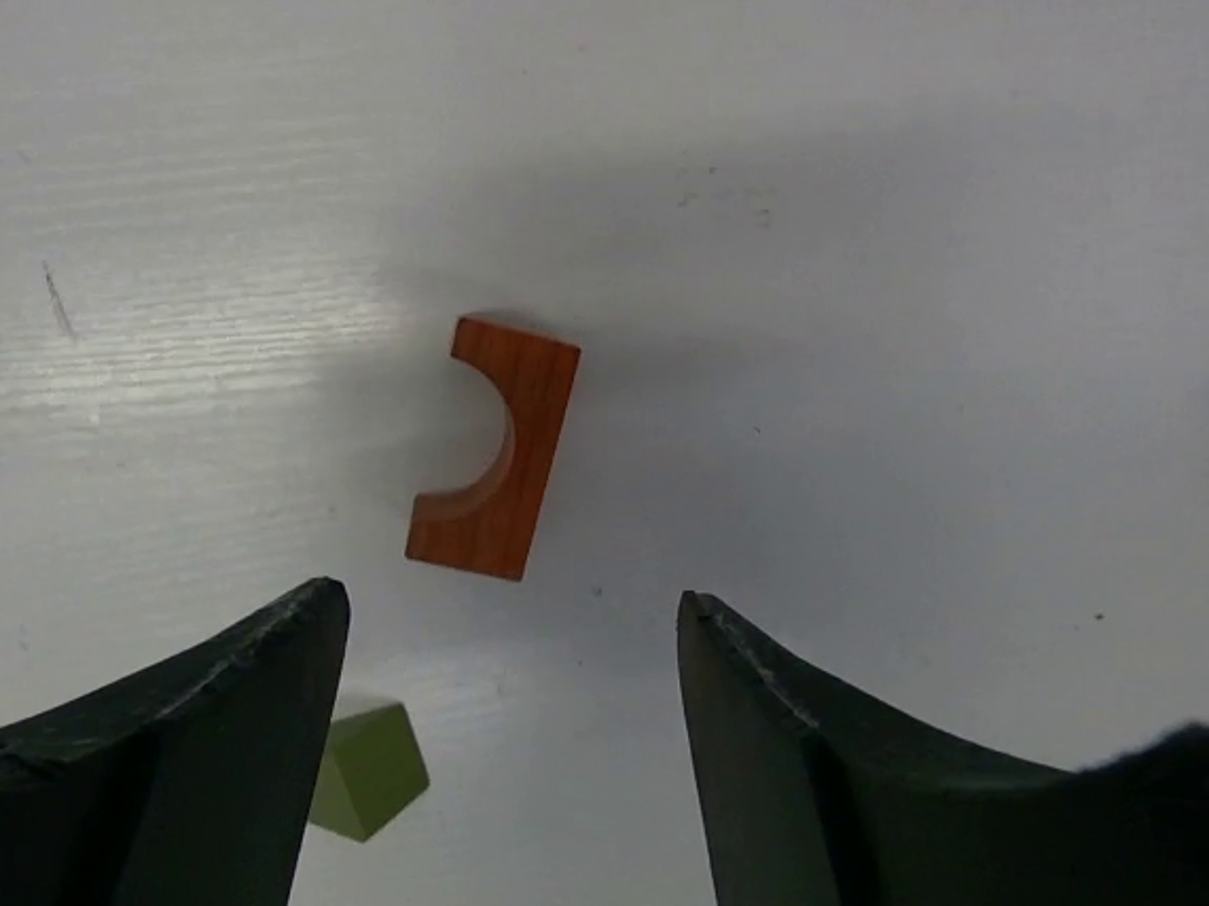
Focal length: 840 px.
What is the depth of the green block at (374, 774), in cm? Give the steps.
Actual size ≈ 3.9 cm
Opposite edges: (358, 842), (392, 702)
Size in pixels = sqrt((392 - 358)^2 + (842 - 702)^2) = 144 px
Distance from the camera = focal length * actual size / size in pixels = 840 * 3.9 / 144 = 22.8 cm
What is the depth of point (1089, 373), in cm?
24.3
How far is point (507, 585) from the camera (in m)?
0.237
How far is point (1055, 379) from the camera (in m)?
0.242
